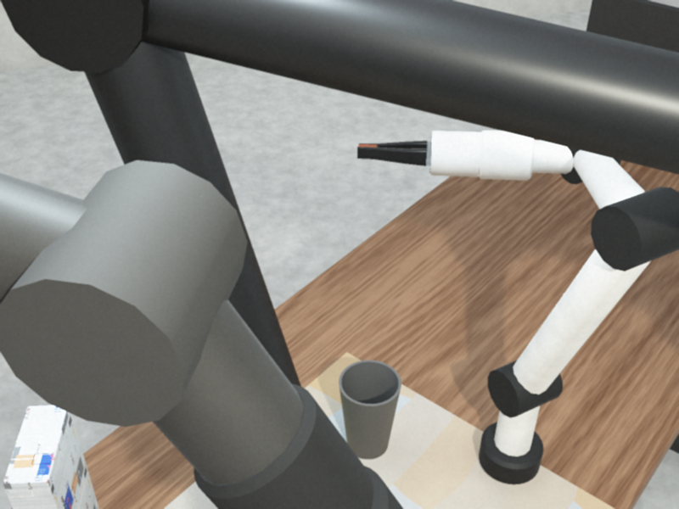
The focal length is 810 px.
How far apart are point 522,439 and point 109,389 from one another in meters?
0.710

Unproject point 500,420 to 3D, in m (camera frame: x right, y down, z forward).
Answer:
(0.175, 0.180, 0.880)

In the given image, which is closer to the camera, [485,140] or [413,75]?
[413,75]

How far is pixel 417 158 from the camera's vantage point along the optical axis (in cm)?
100.2

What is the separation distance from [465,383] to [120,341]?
846 mm

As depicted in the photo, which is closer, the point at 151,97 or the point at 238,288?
the point at 151,97

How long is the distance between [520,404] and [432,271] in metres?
0.410

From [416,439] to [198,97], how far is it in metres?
0.579

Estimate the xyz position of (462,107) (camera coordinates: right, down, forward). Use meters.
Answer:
(0.064, -0.077, 0.422)

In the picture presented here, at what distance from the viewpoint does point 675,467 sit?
2.037 metres

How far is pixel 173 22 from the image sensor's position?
16.99 inches

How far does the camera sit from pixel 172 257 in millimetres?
231

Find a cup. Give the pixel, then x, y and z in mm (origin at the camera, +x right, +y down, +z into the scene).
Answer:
[369, 418], at (33, 178, 876)

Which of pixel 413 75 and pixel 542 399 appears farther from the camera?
pixel 542 399

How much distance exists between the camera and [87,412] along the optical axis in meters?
0.243

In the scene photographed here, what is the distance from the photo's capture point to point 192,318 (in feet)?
0.754

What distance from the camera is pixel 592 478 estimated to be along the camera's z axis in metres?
0.912

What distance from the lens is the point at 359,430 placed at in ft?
2.936
